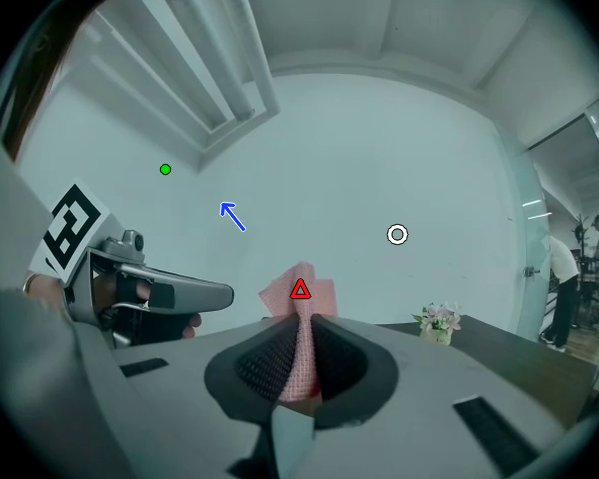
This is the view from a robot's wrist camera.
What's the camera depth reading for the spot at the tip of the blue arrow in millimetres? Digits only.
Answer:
892
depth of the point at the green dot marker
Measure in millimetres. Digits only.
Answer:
702
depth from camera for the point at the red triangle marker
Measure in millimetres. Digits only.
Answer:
120
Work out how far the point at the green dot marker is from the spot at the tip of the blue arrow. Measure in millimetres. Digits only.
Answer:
421
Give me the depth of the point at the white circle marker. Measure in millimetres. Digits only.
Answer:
731
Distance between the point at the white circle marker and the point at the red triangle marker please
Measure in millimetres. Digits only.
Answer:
805
